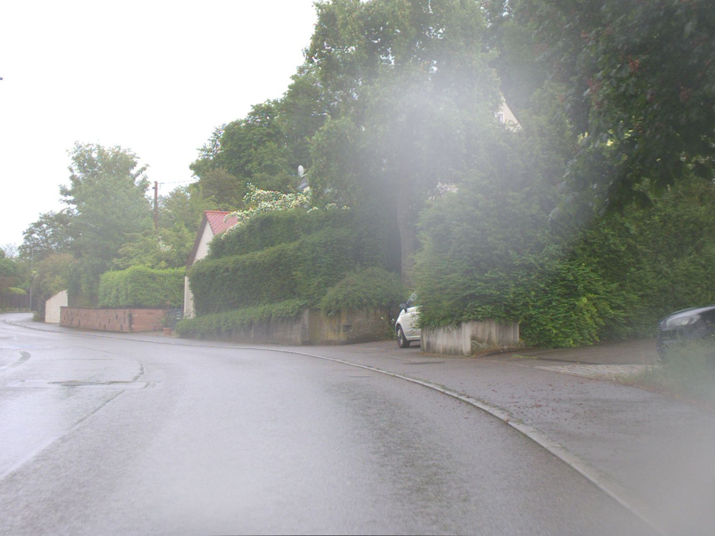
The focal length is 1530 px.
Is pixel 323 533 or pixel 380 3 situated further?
pixel 380 3

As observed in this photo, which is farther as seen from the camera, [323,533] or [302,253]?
[302,253]

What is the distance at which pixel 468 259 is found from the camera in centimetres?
3083

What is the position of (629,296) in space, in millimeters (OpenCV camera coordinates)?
(5532, 571, 31280)

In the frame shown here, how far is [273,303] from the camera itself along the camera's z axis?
54852 mm

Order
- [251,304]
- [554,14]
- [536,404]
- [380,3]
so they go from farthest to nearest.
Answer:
[251,304] > [380,3] > [554,14] > [536,404]

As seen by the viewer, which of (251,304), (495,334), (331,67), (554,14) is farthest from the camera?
(251,304)

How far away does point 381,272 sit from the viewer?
46.6 meters

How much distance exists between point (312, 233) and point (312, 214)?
0.75 metres

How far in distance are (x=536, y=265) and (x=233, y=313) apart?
97.0 ft

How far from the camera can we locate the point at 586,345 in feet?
100

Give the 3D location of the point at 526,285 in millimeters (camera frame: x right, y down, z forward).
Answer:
(3309, 336, 30041)

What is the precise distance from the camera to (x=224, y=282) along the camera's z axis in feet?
204

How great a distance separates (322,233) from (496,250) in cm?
1902

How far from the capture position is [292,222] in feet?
186

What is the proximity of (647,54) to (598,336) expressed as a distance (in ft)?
55.1

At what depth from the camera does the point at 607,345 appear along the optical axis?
29.5m

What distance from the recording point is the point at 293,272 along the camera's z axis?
172ft

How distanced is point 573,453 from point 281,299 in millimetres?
42291

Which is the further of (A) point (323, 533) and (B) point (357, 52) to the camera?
(B) point (357, 52)

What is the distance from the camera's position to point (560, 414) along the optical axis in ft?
47.7

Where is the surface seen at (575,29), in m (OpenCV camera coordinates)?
(2.41, -2.62, 16.94)

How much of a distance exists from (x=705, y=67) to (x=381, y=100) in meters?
32.3
